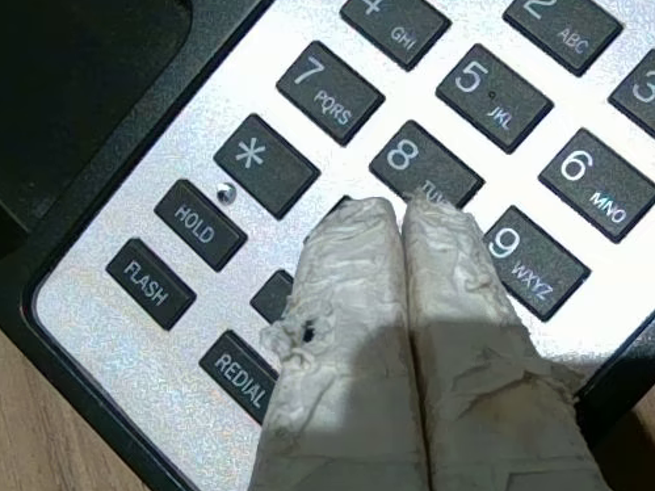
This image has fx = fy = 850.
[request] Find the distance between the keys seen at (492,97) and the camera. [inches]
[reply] 5.1 in
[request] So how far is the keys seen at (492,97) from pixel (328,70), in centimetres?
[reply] 2.6 cm
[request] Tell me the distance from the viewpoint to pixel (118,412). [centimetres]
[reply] 13.8 cm
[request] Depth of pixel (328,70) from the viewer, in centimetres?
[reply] 13.5 cm
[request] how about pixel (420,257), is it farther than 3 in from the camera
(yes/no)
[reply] Yes
